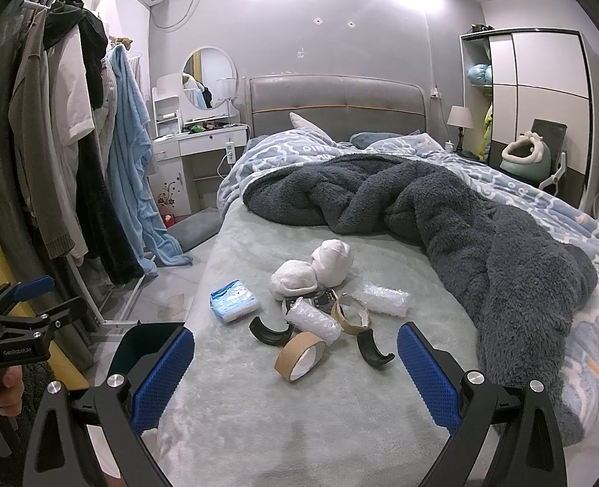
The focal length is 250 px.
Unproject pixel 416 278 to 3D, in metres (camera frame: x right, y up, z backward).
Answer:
(0.195, -0.056, -0.387)

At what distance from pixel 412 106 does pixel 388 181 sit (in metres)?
1.828

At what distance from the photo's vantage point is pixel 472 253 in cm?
32.4

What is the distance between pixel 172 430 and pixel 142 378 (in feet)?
0.618

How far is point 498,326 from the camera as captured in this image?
0.621 ft

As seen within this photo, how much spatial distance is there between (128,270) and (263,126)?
1.387 meters

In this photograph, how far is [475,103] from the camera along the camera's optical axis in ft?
6.081

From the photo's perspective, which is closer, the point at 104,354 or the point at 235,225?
the point at 235,225

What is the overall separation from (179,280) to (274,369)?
1092mm

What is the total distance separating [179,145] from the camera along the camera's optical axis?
1.519 metres

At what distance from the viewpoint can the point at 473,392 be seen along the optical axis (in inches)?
2.15

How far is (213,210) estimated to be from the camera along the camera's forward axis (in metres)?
1.752

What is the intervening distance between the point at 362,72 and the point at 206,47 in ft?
4.210

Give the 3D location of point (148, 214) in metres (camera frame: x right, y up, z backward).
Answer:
(-0.844, 0.168, -1.236)

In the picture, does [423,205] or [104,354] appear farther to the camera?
[104,354]

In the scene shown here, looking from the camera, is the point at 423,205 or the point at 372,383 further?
the point at 423,205

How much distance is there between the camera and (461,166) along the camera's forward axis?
1044 mm

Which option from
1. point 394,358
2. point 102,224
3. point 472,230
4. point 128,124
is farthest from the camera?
point 128,124

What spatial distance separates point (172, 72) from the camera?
1502 mm

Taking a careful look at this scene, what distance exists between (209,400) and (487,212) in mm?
546

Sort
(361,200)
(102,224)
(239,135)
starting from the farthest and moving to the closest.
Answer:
(239,135), (102,224), (361,200)

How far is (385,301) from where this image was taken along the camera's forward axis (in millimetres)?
306

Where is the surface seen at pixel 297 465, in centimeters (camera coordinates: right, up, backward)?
(-0.1, -18.3, -14.9)
